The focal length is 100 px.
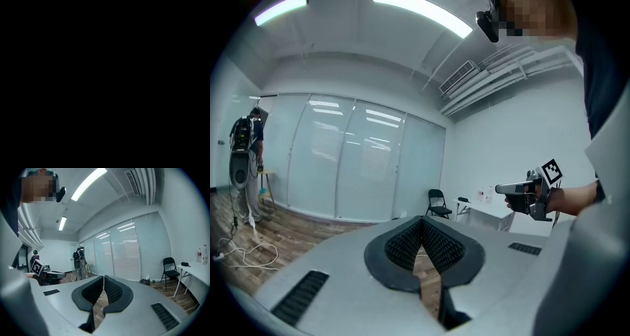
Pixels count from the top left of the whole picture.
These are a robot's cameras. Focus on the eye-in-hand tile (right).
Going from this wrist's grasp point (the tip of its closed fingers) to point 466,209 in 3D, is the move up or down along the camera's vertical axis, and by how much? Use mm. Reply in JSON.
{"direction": "down", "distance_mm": 747}

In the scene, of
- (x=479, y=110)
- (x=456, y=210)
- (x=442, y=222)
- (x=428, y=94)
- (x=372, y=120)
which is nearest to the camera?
(x=442, y=222)

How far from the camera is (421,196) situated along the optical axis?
89.13 inches

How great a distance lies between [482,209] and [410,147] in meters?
1.78

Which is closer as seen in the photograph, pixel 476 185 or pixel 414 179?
pixel 476 185

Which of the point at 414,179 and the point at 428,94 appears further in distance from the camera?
the point at 428,94

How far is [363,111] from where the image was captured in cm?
171.3

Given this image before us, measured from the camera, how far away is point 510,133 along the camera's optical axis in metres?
1.34

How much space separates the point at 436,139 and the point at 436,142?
0.246 ft

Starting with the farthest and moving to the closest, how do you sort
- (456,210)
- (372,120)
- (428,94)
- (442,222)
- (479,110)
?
1. (428,94)
2. (479,110)
3. (372,120)
4. (456,210)
5. (442,222)

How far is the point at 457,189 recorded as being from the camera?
221.6 centimetres

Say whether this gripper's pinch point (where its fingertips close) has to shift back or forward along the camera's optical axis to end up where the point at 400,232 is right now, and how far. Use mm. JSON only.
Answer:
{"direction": "back", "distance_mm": 42}

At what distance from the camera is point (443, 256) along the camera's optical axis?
0.203 ft

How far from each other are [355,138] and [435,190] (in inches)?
81.48

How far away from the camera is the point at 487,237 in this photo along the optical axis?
0.168 feet

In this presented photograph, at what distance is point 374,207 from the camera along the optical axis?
5.896 feet

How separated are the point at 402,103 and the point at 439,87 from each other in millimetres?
960

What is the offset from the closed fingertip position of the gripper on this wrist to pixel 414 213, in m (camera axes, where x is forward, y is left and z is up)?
(2.057, 0.171, -1.015)

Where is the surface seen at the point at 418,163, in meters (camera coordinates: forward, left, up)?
(2.239, 0.055, 0.088)

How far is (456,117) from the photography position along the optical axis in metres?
2.67

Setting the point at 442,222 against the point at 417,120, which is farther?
the point at 417,120

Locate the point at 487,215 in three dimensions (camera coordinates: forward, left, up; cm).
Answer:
(146.8, -119.5, -84.5)

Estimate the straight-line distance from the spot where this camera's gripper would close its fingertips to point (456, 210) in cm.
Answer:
172.7

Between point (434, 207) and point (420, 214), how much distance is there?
39.3 cm

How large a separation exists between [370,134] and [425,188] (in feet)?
5.60

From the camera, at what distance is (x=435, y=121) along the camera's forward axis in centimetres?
245.6

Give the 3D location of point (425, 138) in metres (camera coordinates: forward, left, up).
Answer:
(2.343, -0.132, 0.700)
